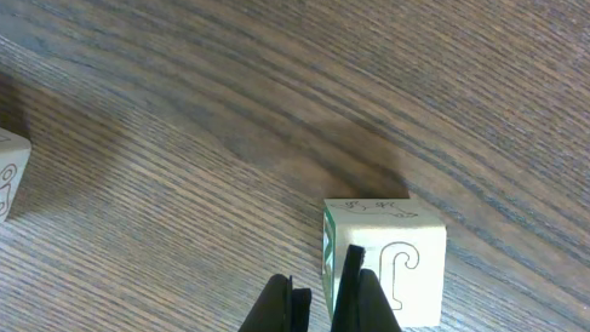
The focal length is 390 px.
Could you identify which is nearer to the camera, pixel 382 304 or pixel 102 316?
pixel 382 304

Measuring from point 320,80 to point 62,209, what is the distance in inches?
3.75

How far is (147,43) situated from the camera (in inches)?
4.85

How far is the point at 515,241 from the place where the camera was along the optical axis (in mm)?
139

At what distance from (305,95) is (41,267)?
0.349ft

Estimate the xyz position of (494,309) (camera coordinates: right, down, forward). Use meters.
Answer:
(0.073, 0.052, 0.143)

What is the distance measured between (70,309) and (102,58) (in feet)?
0.28

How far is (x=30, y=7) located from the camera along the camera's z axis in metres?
0.12

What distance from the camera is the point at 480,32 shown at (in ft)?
0.41

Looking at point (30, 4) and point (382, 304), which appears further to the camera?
point (30, 4)

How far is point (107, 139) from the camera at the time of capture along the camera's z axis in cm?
12.8

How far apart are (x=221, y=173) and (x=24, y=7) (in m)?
0.08

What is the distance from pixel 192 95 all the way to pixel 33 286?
0.280 feet

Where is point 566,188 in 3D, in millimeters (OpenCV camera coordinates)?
(95, 8, 136)

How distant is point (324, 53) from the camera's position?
126 mm

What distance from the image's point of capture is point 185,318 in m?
0.14

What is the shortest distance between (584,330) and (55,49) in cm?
20.9

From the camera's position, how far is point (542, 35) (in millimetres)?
127

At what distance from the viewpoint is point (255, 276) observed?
0.450 feet

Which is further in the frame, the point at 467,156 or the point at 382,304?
the point at 467,156

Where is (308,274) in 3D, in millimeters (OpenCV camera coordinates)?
(5, 38, 138)
